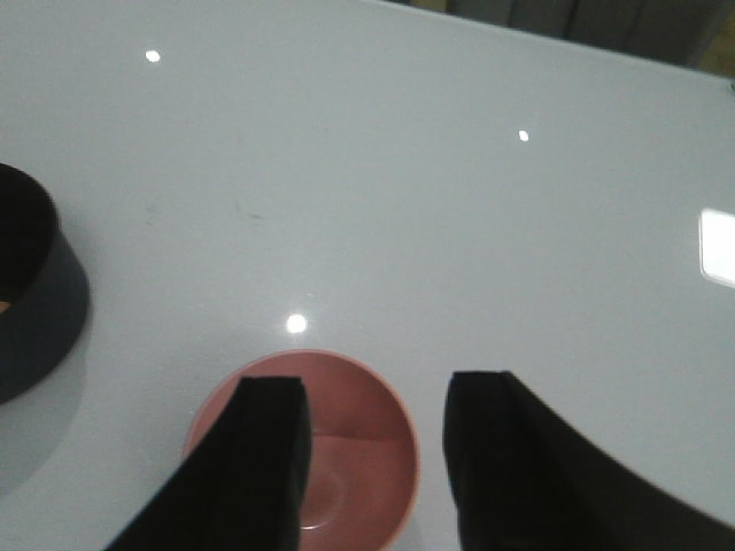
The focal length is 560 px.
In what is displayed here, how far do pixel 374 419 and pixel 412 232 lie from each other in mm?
195

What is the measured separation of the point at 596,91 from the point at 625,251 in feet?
0.780

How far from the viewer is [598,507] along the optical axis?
0.069m

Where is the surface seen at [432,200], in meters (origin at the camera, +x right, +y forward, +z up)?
(0.065, 0.539, 0.059)

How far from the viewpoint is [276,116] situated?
1.971 feet

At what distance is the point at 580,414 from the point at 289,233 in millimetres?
277

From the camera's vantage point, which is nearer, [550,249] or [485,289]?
[485,289]

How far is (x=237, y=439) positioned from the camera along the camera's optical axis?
9.0 cm

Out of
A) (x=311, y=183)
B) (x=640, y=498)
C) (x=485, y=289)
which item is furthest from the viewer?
(x=311, y=183)

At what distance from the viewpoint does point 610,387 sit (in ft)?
1.410

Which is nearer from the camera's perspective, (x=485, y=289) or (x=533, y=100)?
(x=485, y=289)

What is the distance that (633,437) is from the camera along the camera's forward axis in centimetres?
40.7

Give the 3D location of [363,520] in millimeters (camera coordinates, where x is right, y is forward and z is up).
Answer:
(0, 343, -155)

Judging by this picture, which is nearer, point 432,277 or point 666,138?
point 432,277

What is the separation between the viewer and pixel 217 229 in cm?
50.2

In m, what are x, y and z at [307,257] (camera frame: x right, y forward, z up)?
(-0.049, 0.488, 0.004)

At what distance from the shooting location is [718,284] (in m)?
0.496

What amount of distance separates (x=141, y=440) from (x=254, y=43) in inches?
18.91

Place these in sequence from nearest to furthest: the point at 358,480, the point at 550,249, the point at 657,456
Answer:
1. the point at 358,480
2. the point at 657,456
3. the point at 550,249

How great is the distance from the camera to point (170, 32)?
0.678 meters

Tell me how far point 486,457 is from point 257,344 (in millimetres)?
361

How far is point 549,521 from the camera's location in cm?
7.5

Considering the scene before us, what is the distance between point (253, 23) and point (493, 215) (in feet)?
1.298
